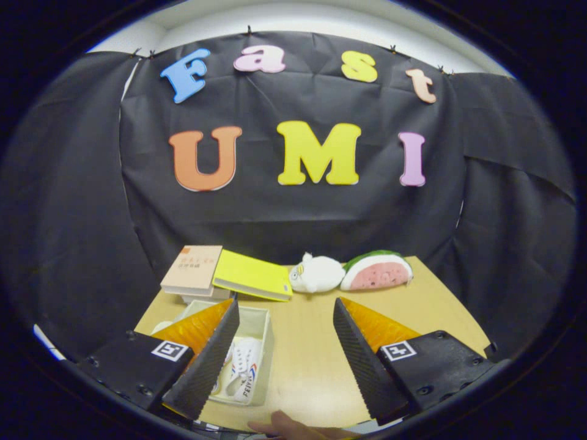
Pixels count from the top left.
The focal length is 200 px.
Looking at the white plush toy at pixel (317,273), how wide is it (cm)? 17.5 centimetres.
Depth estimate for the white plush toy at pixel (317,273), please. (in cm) 61.2 centimetres.
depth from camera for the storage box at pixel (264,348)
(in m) 0.288 metres.
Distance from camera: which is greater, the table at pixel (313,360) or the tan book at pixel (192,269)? The tan book.
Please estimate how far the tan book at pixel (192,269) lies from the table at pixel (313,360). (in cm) 45.9 centimetres.
